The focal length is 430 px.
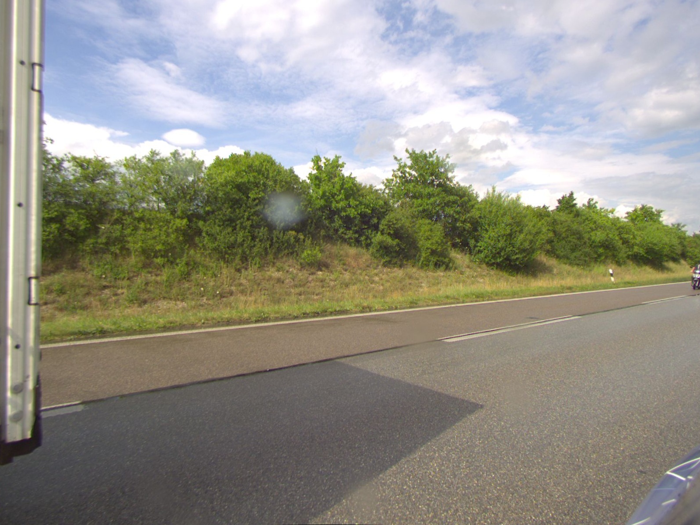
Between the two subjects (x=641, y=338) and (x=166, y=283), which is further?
(x=166, y=283)

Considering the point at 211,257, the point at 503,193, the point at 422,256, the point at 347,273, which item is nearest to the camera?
the point at 211,257

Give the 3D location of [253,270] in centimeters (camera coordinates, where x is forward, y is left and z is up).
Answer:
(1760, 399, -30)

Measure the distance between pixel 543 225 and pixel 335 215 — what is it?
1794 centimetres

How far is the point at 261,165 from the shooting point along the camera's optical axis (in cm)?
2031

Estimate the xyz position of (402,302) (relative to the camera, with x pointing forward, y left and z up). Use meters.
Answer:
(13.80, -1.62, -1.22)

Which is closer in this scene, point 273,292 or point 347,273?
point 273,292

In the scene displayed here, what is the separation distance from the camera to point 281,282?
17934 mm

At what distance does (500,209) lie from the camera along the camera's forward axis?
30.4 meters

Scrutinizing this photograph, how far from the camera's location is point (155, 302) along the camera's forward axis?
547 inches

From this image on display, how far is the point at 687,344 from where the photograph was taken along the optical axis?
8.02 m

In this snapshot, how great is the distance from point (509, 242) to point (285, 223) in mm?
16590

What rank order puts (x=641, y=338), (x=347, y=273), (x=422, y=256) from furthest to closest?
1. (x=422, y=256)
2. (x=347, y=273)
3. (x=641, y=338)

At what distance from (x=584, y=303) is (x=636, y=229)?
136 feet

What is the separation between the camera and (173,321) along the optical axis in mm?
9114

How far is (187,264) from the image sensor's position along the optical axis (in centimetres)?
1639

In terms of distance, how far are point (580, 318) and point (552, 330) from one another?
7.82ft

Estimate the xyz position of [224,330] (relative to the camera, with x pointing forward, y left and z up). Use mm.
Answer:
(8615, 2532, -1299)

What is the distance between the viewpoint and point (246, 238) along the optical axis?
718 inches

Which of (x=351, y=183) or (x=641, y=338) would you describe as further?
(x=351, y=183)

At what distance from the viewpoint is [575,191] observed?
4420 cm

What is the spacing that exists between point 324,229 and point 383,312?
1212cm

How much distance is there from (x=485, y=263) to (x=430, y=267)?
6.01 metres
